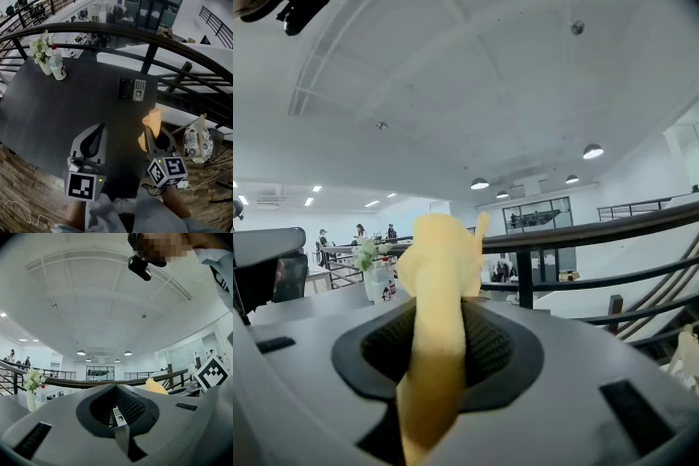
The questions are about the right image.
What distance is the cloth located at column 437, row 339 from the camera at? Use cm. 7.8cm
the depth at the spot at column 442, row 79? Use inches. 71.8in
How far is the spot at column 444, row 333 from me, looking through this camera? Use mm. 80mm
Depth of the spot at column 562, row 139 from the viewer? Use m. 3.771m
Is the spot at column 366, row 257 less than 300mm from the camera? no
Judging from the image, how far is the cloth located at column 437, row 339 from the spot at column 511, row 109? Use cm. 393.7cm
